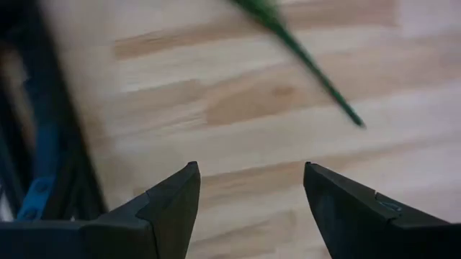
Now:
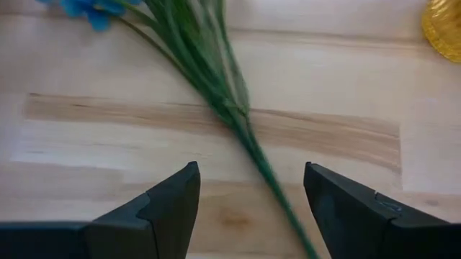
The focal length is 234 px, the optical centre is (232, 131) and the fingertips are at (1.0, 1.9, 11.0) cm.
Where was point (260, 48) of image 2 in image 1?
out of view
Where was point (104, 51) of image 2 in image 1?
out of view
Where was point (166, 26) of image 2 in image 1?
out of view
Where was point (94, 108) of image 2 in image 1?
[161, 39]
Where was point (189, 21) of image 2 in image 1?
out of view
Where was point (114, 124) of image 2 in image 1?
[180, 47]
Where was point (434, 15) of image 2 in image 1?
out of view
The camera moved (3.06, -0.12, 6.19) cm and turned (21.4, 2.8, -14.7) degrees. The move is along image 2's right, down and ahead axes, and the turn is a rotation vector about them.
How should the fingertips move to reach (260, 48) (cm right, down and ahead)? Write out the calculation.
In image 1: out of view, so can't triangulate
Estimated depth ≈ 15.4 cm
Right of the camera = (x - centre x) * depth / focal length = (260 - 232) * 15.4 / 234 = 1.8 cm
Down from the camera = (y - centre y) * depth / focal length = (48 - 131) * 15.4 / 234 = -5.5 cm
Offset = (right, down, depth) - fingertips = (1.8, -5.5, 15.4) - (1.0, 1.9, 11.0) = (0.8, -7.4, 4.4) cm
Between the fingers? no
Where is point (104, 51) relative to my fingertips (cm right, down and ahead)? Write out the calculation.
In image 1: out of view, so can't triangulate
Estimated depth ≈ 15.5 cm
Right of the camera ≈ -8.6 cm
Down from the camera ≈ -5.4 cm
Offset = (right, down, depth) - fingertips = (-8.6, -5.4, 15.5) - (1.0, 1.9, 11.0) = (-9.6, -7.3, 4.5) cm
Between the fingers? no
